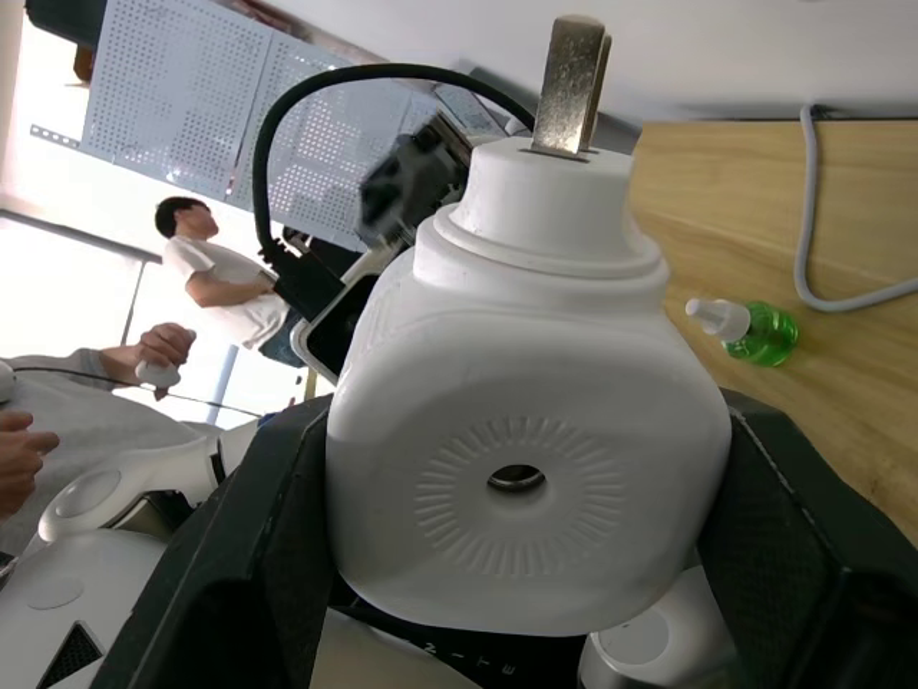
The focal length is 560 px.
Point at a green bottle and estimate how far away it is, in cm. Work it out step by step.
Location: (756, 333)
Edge pixels: (686, 310), (795, 344)
Apparent size = √((795 − 686)² + (344 − 310)²) = 114 px
Physical size ≈ 8.3 cm
Depth = focal length × physical size / apparent size = 560 × 8.3 / 114 = 40.8 cm
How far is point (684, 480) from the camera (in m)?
0.077
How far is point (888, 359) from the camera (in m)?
0.339
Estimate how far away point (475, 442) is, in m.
0.075
